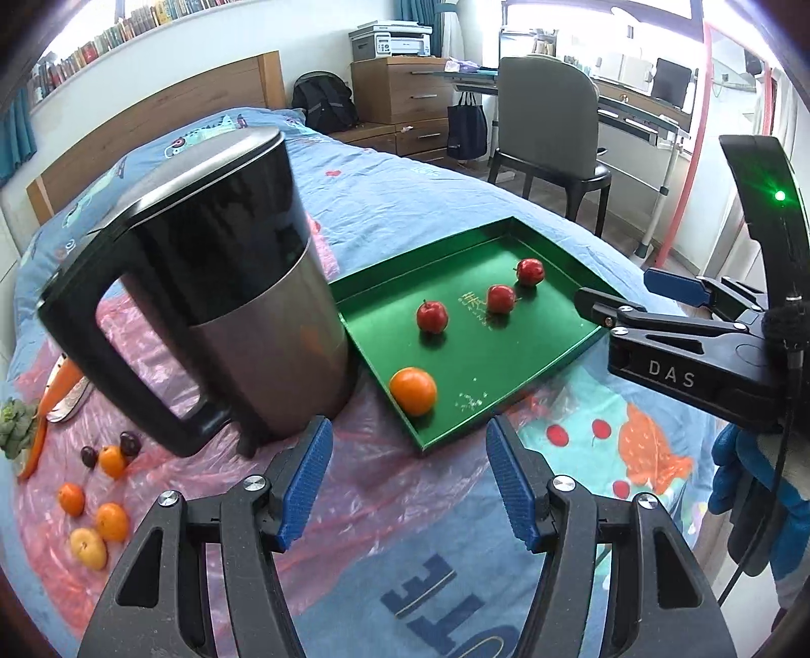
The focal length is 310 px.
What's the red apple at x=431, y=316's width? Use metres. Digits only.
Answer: 0.032
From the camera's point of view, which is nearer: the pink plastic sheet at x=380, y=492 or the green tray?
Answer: pink plastic sheet
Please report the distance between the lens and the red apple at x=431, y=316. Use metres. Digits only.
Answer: 0.308
